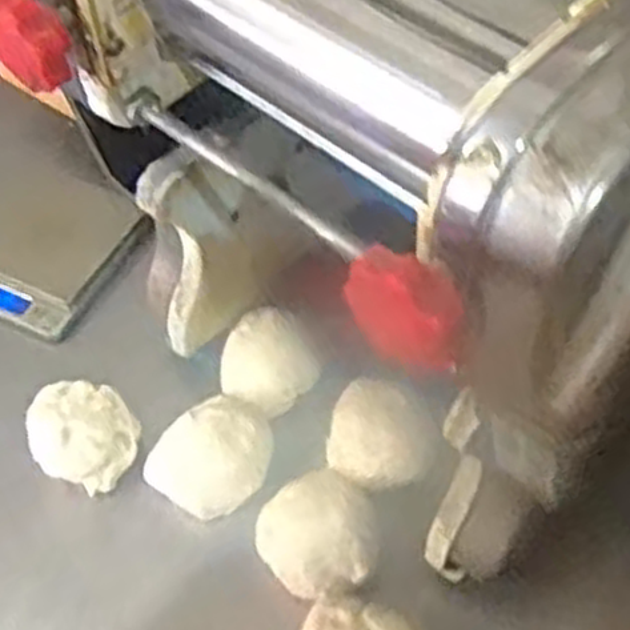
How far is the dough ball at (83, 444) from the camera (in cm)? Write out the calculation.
Edge pixels: (25, 429), (141, 429)
True size ≈ 7.2 cm
Size in the image = 141 - 25 = 116 px
Focal length ≈ 990 px
Distance from the camera = focal length · true size / size in the image = 990 · 7.2 / 116 = 61.4 cm
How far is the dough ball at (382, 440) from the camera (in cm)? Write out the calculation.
Edge pixels: (327, 437), (438, 436)
True size ≈ 6.8 cm
Size in the image = √((438 - 327)² + (437 - 436)²) = 111 px
Distance from the camera = focal length · true size / size in the image = 990 · 6.8 / 111 = 60.6 cm
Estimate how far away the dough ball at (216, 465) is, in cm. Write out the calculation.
Edge pixels: (252, 404), (176, 506)
True size ≈ 7.8 cm
Size in the image = √((252 - 176)² + (506 - 404)²) = 127 px
Distance from the camera = focal length · true size / size in the image = 990 · 7.8 / 127 = 60.8 cm
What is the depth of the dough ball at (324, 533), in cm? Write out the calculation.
Edge pixels: (315, 469), (315, 600)
True size ≈ 7.5 cm
Size in the image = 600 - 469 = 131 px
Distance from the camera = focal length · true size / size in the image = 990 · 7.5 / 131 = 56.7 cm
